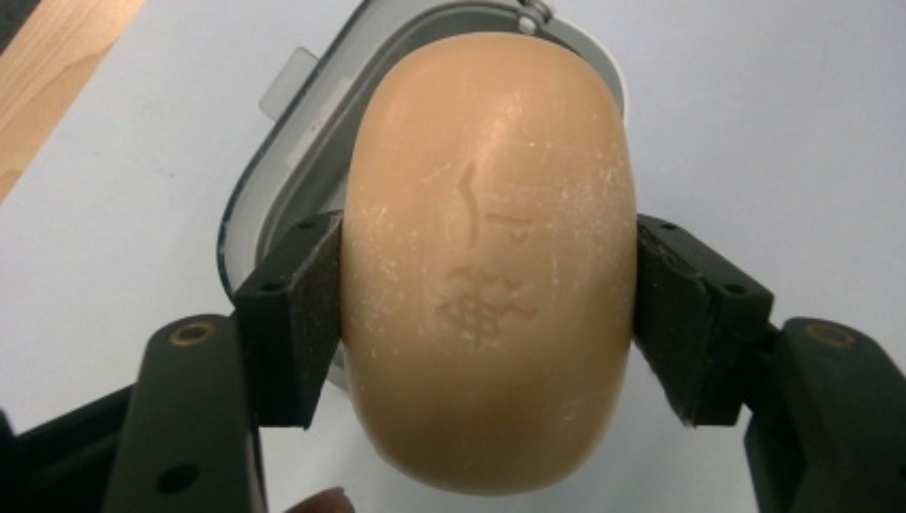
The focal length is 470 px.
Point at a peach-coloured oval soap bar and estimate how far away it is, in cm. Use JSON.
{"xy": [488, 272], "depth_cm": 7.3}
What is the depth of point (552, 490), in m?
0.174
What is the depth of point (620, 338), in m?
0.085
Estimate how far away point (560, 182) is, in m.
0.076
